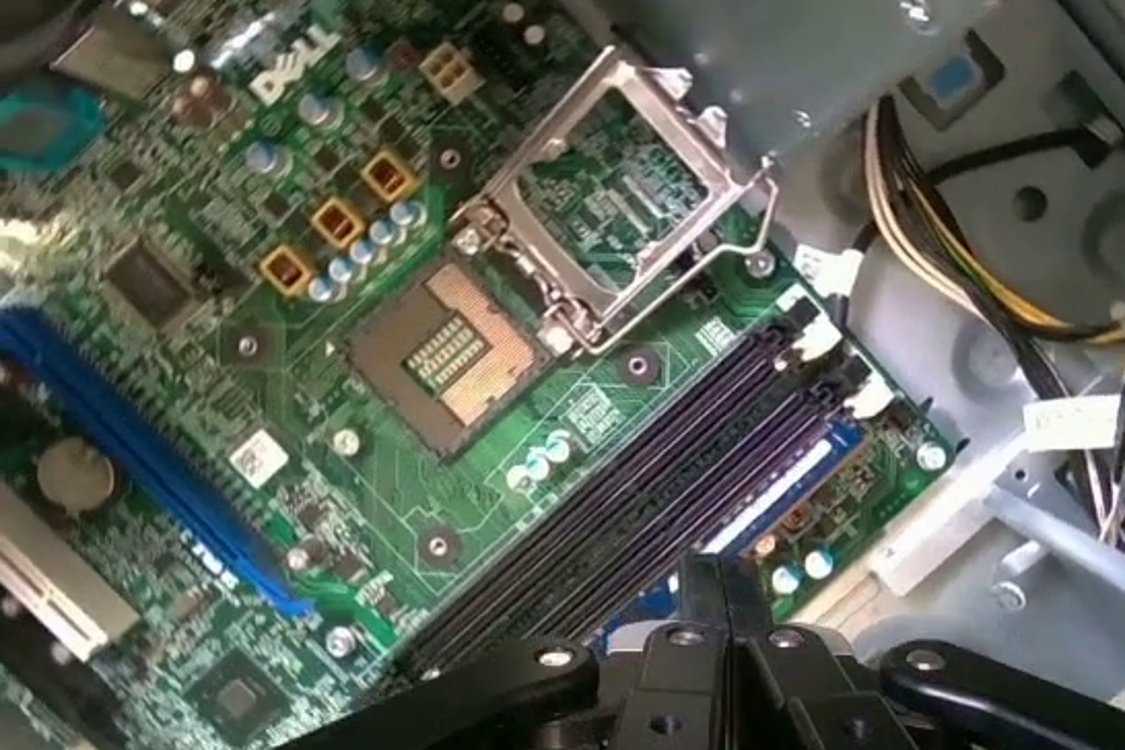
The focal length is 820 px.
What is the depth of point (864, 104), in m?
0.129
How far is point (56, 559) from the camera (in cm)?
21.7
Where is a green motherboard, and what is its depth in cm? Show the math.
Location: (244, 258)
Endpoints: (94, 144), (486, 571)
Span in pixels = sqrt((486 - 94)^2 + (571 - 144)^2) = 580 px
Actual span ≈ 15.6 cm
Depth = focal length * actual span / span in pixels = 820 * 15.6 / 580 = 22.1 cm
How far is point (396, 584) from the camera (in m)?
0.228
